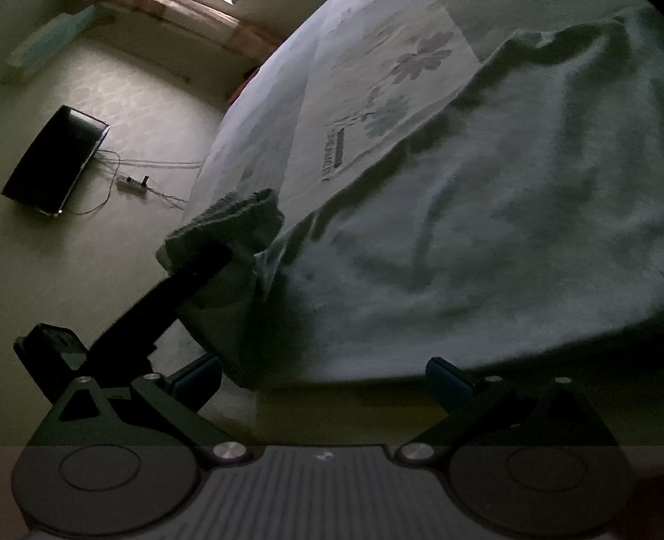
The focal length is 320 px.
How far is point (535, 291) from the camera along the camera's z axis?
6.23 inches

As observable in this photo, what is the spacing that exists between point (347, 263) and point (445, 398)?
0.20 meters

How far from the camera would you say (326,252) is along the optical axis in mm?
334

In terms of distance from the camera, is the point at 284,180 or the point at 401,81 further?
the point at 284,180

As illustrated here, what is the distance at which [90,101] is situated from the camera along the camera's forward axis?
1552 millimetres

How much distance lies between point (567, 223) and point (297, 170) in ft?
1.30

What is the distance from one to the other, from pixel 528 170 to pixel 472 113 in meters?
0.09

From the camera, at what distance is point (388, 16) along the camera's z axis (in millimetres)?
464

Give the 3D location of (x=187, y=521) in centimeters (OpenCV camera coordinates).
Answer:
(-2.3, 4.0, 3.5)

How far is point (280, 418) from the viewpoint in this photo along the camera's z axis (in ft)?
0.99

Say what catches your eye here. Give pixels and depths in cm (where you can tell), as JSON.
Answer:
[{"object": "black case", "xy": [58, 162]}, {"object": "power strip", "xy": [130, 182], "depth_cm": 167.8}, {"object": "garment", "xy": [485, 212], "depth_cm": 20.3}]

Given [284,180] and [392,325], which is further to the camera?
[284,180]

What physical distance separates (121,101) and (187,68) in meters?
0.72

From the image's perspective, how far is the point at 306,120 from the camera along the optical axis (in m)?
0.53

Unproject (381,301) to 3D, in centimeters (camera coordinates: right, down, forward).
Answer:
(4.0, 2.5, 25.0)

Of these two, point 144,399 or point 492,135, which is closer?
point 144,399

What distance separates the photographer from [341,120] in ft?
1.43

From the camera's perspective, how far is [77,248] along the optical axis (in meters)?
1.36
